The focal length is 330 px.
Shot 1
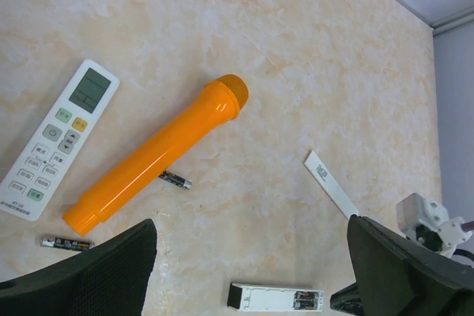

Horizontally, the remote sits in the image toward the left.
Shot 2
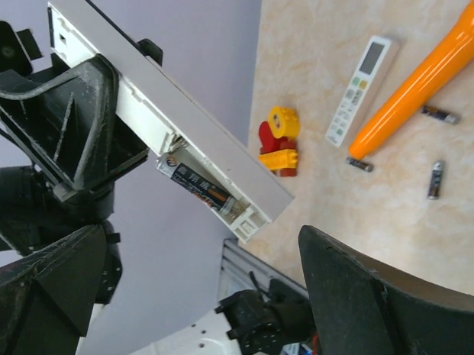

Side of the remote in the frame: right.
